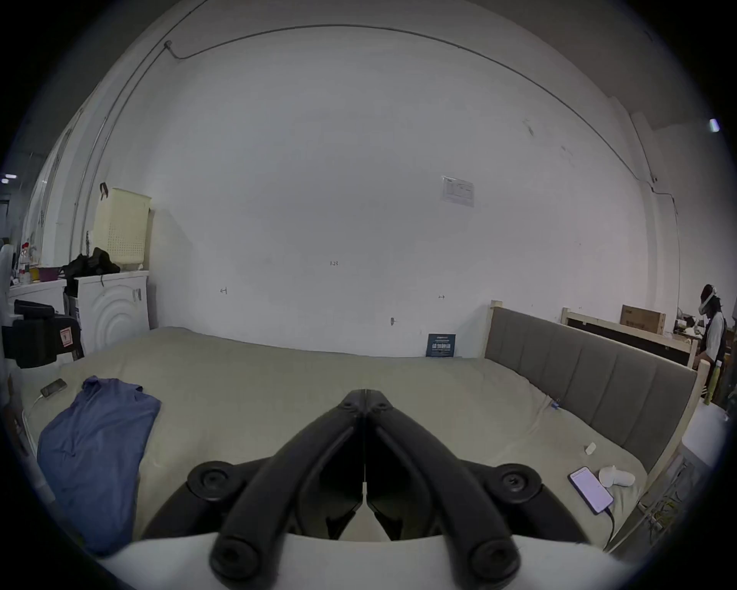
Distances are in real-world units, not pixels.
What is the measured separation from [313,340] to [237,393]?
59.0cm

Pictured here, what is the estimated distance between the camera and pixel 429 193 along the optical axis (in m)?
1.137

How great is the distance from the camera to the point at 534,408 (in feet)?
1.824

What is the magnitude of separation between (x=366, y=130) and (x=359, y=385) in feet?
4.432

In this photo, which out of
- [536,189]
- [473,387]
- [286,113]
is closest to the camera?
[473,387]

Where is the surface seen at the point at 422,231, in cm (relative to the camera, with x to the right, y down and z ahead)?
(29.6, -35.5, 115.8)

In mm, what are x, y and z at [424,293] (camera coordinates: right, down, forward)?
(314, -10, 1197)

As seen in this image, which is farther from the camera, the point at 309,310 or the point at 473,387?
the point at 309,310

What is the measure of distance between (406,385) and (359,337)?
1.438 ft

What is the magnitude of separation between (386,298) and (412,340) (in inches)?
11.45

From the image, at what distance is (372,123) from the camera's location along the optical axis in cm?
105.2

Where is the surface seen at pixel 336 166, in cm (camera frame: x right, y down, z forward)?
(-18.2, -71.6, 107.2)

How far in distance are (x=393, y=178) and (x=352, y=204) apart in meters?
0.284

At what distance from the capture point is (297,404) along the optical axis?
2.007 feet

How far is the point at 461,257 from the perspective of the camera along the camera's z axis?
47.04 inches

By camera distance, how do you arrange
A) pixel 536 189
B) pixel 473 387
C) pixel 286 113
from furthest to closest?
pixel 536 189 > pixel 286 113 > pixel 473 387

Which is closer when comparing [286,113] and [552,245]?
[286,113]

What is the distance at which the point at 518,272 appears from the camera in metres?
1.244

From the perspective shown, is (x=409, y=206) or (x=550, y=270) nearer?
(x=409, y=206)

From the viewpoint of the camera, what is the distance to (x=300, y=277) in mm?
1126

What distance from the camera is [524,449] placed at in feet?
1.289

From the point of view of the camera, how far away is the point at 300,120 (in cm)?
100.7

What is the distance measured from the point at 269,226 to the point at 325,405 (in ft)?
3.090
